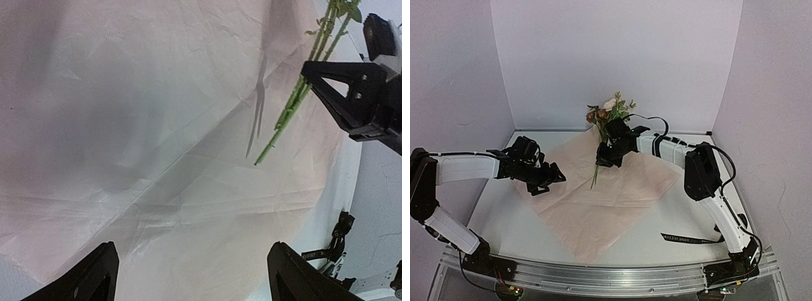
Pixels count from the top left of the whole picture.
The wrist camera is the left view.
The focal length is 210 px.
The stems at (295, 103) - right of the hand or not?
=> yes
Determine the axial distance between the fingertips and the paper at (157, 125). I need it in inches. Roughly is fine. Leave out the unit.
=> 4
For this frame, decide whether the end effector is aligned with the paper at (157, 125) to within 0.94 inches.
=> no
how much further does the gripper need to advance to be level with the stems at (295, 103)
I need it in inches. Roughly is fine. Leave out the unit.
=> 6
